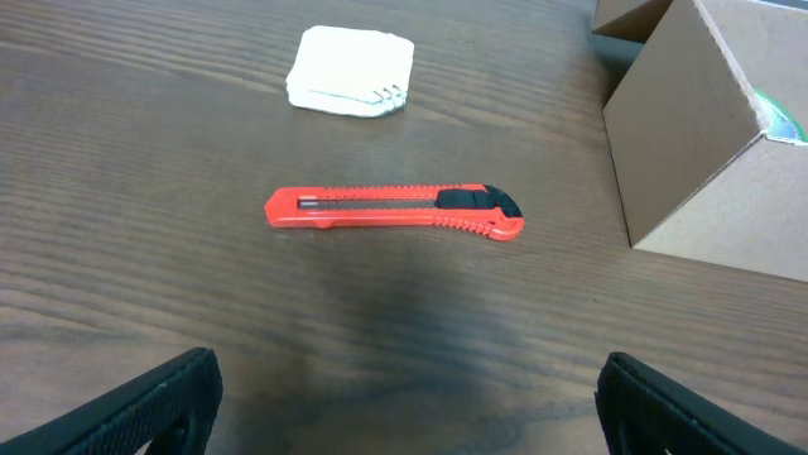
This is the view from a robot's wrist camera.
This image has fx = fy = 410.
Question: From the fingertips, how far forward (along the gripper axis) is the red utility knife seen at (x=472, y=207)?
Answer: It's 0.150m.

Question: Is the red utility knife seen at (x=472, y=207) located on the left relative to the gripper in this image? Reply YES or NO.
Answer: NO

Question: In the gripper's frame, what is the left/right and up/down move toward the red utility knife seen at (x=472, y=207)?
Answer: It's 0.038m to the right and 0.023m down in the gripper's frame.

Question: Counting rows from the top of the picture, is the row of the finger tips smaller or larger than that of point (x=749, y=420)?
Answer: The row number is smaller for the finger tips.

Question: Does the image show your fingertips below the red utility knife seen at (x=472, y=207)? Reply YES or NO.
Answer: YES.

